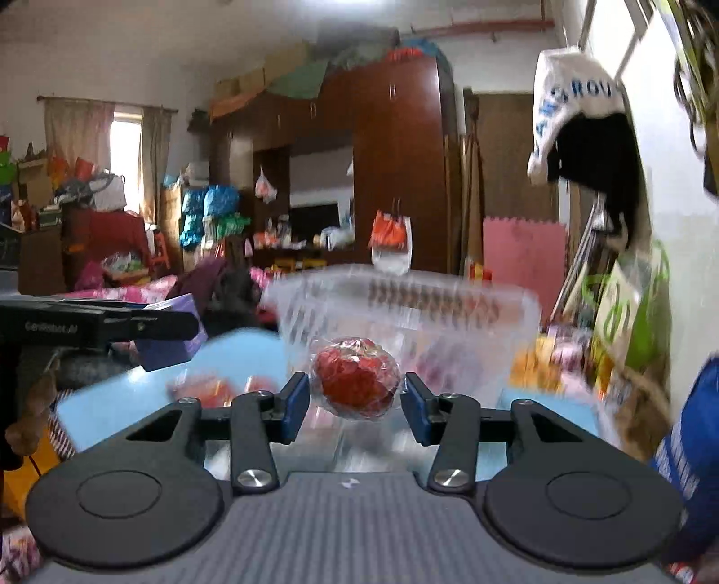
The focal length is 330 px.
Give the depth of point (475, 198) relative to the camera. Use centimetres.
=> Depth: 261.2 cm.
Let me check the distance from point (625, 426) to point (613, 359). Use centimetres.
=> Around 20.9 cm.
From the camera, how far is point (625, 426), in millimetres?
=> About 680 mm.
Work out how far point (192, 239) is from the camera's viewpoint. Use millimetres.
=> Roughly 3224 mm from the viewpoint.
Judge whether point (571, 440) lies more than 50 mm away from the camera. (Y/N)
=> Y
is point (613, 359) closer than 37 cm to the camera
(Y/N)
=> N
